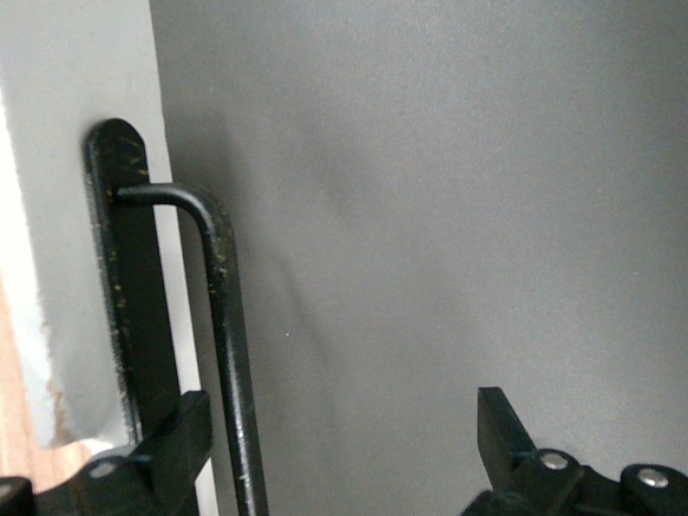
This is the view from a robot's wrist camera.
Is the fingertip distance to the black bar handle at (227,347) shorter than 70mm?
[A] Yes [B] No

A

